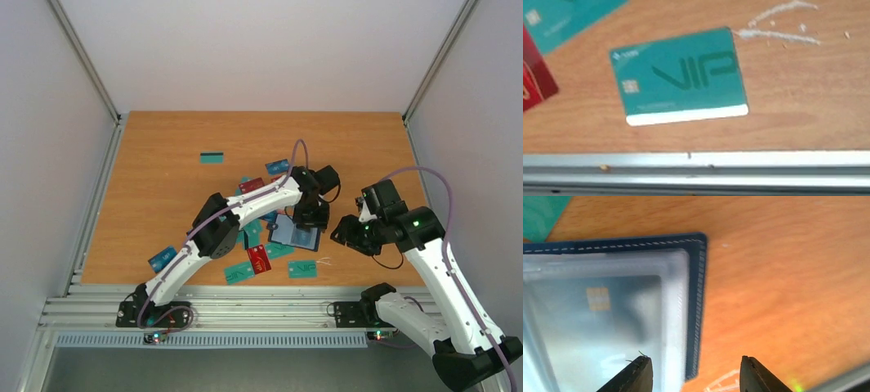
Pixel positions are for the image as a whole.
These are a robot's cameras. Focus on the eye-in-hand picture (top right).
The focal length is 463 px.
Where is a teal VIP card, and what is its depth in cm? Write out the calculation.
Location: (684, 76)
Opposite edges: (670, 39), (686, 120)
Size in pixels = sqrt((686 - 670)**2 + (120 - 39)**2) = 83 px
Physical size ~ 5.4 cm
Depth = focal length * physical size / size in pixels = 463 * 5.4 / 83 = 30.1 cm
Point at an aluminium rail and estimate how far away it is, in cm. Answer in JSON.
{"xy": [684, 189], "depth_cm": 31.8}
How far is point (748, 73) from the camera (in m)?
0.27
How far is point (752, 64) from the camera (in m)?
0.27
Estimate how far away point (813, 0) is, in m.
0.24
